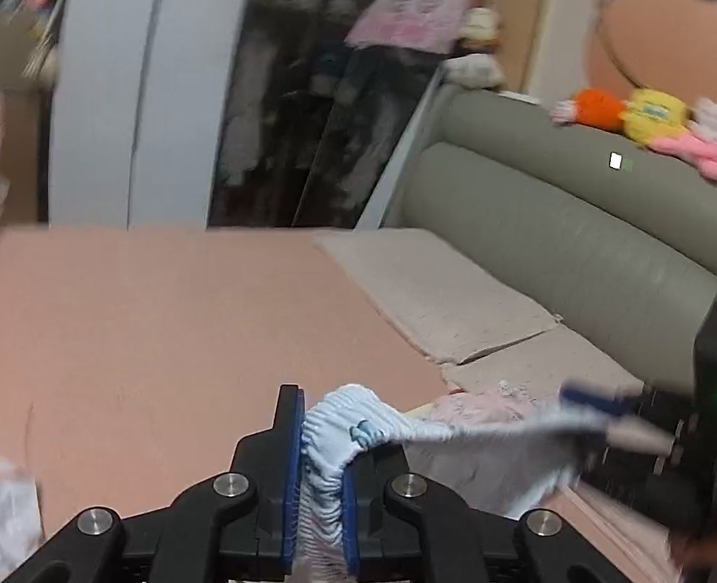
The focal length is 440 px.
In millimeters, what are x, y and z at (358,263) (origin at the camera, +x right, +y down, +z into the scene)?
(1, -81, 1296)

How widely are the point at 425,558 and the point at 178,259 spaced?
46.81 inches

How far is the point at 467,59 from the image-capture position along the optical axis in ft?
4.92

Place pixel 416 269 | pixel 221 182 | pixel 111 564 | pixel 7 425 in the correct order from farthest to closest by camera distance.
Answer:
pixel 221 182
pixel 416 269
pixel 7 425
pixel 111 564

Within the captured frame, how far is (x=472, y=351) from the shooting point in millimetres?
986

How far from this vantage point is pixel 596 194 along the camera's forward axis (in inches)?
44.24

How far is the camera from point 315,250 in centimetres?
136.8

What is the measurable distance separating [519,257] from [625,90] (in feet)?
2.10

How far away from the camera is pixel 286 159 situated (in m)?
2.13

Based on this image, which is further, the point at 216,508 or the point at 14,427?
the point at 14,427

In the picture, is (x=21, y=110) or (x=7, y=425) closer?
(x=7, y=425)

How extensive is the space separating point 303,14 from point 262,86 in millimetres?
405

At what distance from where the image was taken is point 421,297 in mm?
1171

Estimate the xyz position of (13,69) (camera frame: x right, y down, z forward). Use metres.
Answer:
(-1.393, -0.916, 1.232)

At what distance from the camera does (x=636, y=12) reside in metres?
0.97

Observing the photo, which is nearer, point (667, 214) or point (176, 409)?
point (176, 409)

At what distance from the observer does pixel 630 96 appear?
1.06m

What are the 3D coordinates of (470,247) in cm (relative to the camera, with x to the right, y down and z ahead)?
(37.4, -14.3, 144.0)

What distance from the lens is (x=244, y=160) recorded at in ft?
6.66

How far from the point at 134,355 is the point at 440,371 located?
623mm

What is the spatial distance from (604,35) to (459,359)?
1.13 metres

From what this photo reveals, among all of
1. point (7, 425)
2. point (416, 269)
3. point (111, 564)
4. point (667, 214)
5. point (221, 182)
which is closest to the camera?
point (111, 564)

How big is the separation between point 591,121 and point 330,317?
3.126ft
